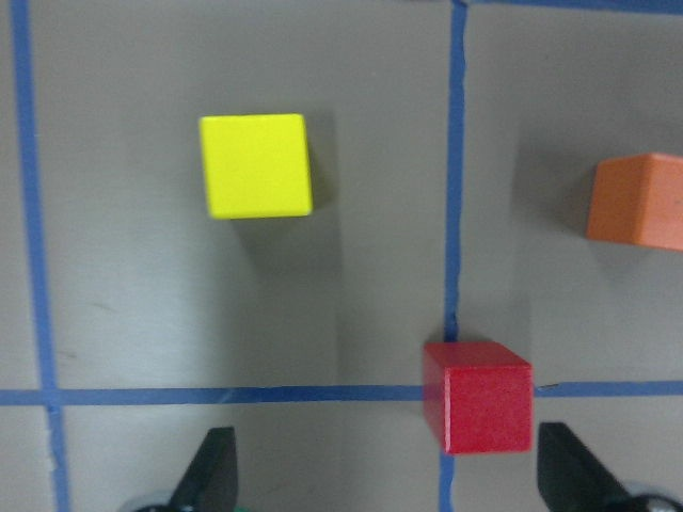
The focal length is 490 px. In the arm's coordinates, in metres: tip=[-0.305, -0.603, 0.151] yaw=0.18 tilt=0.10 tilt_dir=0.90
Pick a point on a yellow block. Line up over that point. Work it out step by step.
Yellow block: pixel (257, 175)
Going straight down, the gripper lands at: (350, 341)
Gap right in the image ≈ -0.046 m
Gap up in the image ≈ 0.095 m
Image right, in the arm's axes = (cos(yaw), sin(yaw)) = (cos(0.18), sin(0.18)) = (0.984, 0.179)
Image up, in the arm's axes = (-sin(yaw), cos(yaw)) = (-0.179, 0.984)
Move = gap right * image right + gap up * image up = -0.046 * (0.984, 0.179) + 0.095 * (-0.179, 0.984) = (-0.062, 0.085) m
New position = tip + move = (-0.305, -0.603) + (-0.062, 0.085) = (-0.367, -0.518) m
Length of the move = sqrt((-0.062)^2 + 0.085^2) = 0.105 m
Already lined up (within 0.02 m)? 0.105 >= 0.02, so no
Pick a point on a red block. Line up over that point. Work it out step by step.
Red block: pixel (477, 383)
Going straight down, the gripper lands at: (350, 341)
Gap right in the image ≈ 0.063 m
Gap up in the image ≈ -0.013 m
Image right, in the arm's axes = (cos(yaw), sin(yaw)) = (cos(0.18), sin(0.18)) = (0.984, 0.179)
Image up, in the arm's axes = (-sin(yaw), cos(yaw)) = (-0.179, 0.984)
Move = gap right * image right + gap up * image up = 0.063 * (0.984, 0.179) + (-0.013) * (-0.179, 0.984) = (0.064, -0.002) m
New position = tip + move = (-0.305, -0.603) + (0.064, -0.002) = (-0.241, -0.605) m
Length of the move = sqrt(0.064^2 + (-0.002)^2) = 0.064 m
Already lined up (within 0.02 m)? 0.064 >= 0.02, so no
